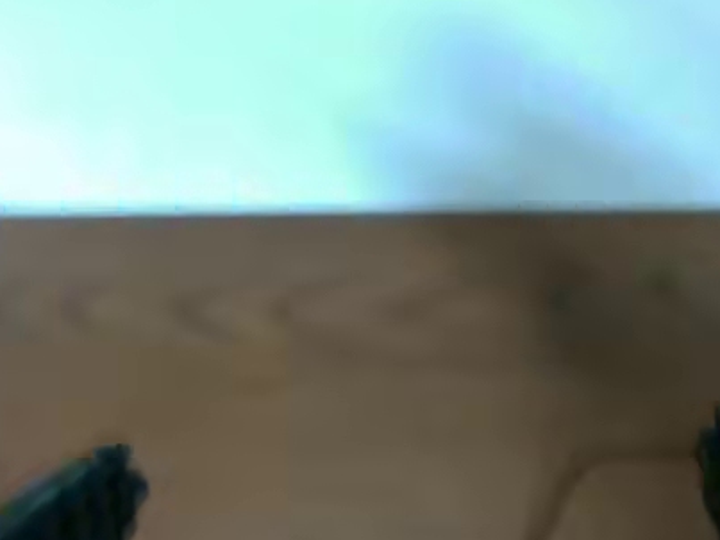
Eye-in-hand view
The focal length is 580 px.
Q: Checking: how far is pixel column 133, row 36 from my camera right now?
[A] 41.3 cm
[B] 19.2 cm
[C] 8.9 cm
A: A
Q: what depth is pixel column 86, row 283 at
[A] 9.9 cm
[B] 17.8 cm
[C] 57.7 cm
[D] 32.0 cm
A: C
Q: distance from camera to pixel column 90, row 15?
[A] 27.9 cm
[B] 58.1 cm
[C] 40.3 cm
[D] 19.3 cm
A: C
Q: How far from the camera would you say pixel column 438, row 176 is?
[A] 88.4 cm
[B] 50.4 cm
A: B
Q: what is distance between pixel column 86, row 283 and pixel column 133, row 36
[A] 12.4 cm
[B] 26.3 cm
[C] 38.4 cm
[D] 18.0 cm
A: B
